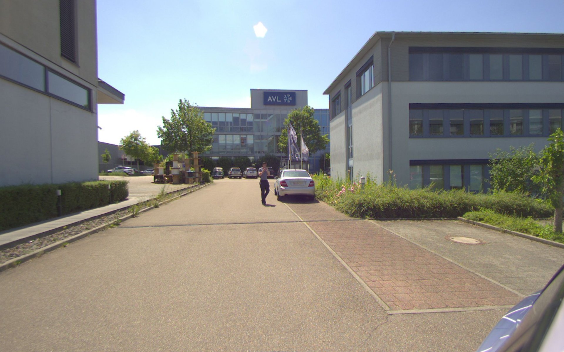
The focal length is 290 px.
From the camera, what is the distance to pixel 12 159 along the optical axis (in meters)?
8.07

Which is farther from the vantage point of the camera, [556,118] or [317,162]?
[317,162]

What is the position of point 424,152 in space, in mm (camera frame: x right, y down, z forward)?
(8525, -1120, 16974)

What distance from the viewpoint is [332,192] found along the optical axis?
12350 mm

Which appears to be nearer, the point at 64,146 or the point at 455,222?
the point at 455,222

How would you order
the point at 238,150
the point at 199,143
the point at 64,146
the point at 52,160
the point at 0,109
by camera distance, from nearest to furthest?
1. the point at 0,109
2. the point at 52,160
3. the point at 64,146
4. the point at 199,143
5. the point at 238,150

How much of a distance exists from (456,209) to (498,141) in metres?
11.3

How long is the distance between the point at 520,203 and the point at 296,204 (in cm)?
747

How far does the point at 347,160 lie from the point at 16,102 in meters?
20.9

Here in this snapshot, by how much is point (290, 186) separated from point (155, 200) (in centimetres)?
562

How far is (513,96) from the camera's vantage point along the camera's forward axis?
17.2 m

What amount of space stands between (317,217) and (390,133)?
10.4m

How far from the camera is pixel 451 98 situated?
17.0 metres

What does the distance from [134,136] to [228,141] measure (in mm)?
14333

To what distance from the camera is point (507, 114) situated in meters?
17.4

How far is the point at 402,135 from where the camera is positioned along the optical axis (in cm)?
1687

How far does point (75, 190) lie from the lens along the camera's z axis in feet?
29.2

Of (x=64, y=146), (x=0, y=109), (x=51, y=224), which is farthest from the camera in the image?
(x=64, y=146)

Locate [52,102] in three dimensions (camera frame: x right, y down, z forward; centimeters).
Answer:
(-760, -227, 981)

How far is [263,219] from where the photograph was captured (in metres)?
8.60

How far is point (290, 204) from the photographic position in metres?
11.8

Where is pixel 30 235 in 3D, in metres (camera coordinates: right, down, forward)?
(-4.87, 1.18, 5.72)

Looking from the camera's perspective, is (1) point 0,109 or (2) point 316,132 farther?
(2) point 316,132
